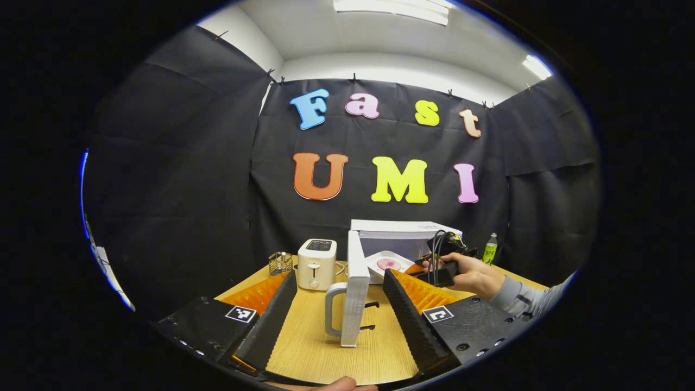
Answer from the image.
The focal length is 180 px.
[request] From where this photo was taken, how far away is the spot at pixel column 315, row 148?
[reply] about 93.4 cm
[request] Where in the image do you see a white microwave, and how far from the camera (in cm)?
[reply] column 399, row 231, 52.7 cm
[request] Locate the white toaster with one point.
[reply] column 316, row 263
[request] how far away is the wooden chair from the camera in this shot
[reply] no wooden chair in this image
